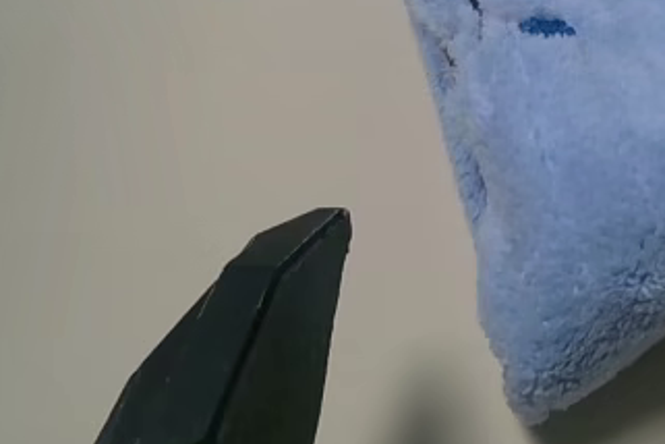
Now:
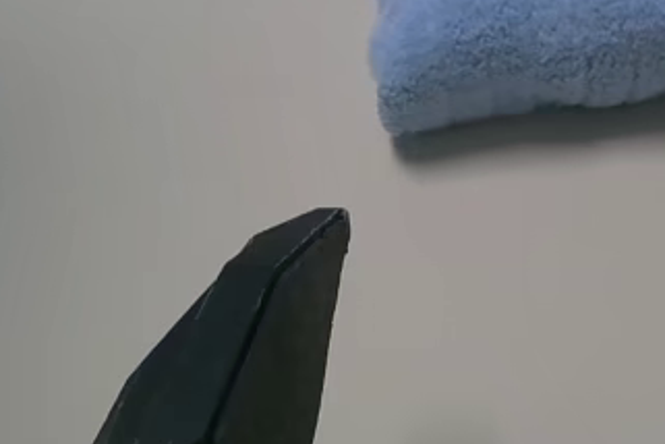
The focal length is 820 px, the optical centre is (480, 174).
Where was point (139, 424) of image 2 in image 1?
on the gripper
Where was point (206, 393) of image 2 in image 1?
on the gripper
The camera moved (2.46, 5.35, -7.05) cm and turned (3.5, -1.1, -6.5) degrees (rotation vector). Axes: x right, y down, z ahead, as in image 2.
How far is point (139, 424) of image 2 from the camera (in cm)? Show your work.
Match in image 1: it moves with the camera, so can't triangulate
Depth ≈ 7.6 cm
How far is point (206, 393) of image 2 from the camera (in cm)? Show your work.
Match in image 1: it moves with the camera, so can't triangulate
Depth ≈ 7.9 cm
